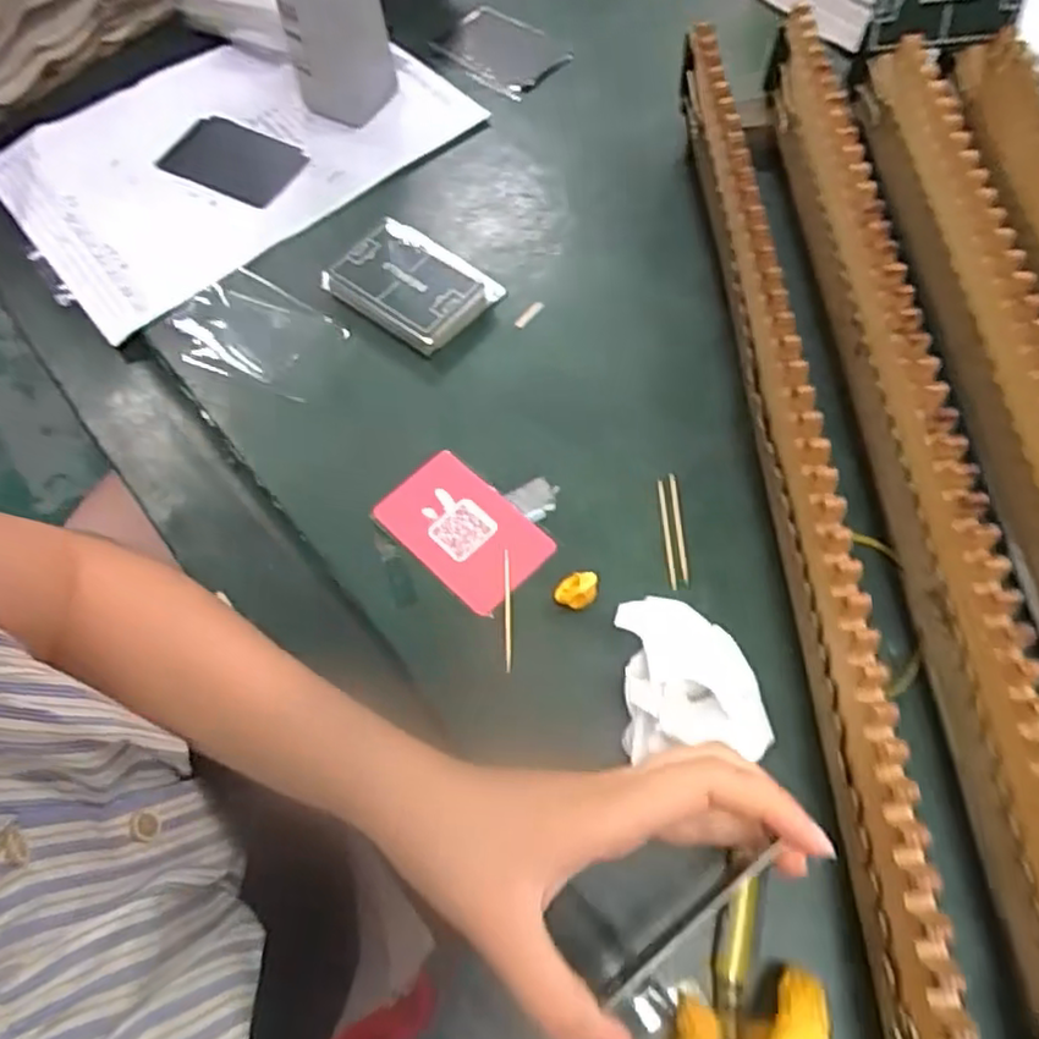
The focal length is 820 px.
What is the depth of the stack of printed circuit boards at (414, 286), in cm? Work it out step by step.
Opposite edges: (322, 273), (506, 294)
True span ≈ 11.2 cm
Apparent span = sqrt((506 - 322)^2 + (294 - 273)^2) = 185 px
Distance = focal length * true span / apparent span = 820 * 11.2 / 185 = 49.6 cm
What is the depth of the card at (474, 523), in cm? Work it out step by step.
Opposite edges: (408, 477), (522, 583)
True span ≈ 8.1 cm
Apparent span = sqrt((522 - 408)^2 + (583 - 477)^2) = 156 px
Distance = focal length * true span / apparent span = 820 * 8.1 / 156 = 42.6 cm
